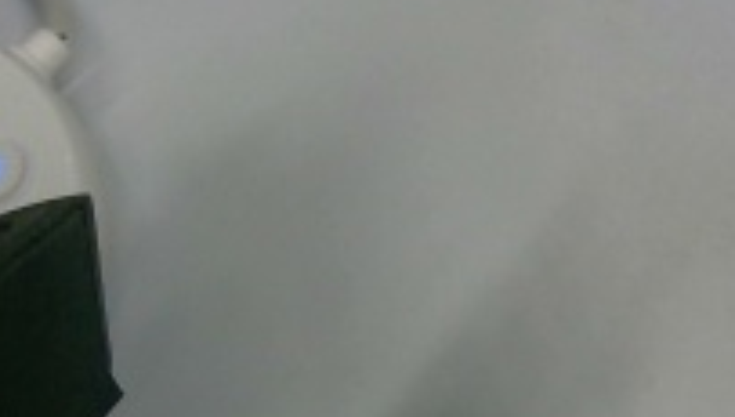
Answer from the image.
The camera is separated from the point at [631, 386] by 7.4 inches.
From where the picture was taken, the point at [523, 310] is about 7.7 inches away.
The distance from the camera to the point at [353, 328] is 7.6 inches.
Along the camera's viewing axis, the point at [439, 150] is 8.4 inches out.
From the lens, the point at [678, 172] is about 8.4 inches away.
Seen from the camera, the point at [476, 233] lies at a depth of 8.0 inches.
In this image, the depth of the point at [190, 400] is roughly 7.3 inches.
